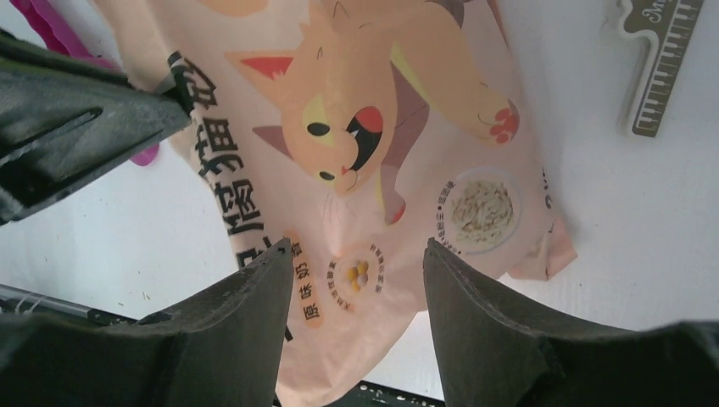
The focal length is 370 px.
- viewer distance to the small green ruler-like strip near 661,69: 21.1 centimeters.
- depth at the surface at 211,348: 6.7 centimeters.
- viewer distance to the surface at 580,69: 22.7 centimeters.
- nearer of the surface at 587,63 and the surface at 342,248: The surface at 342,248.
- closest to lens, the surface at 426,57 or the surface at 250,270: The surface at 250,270.
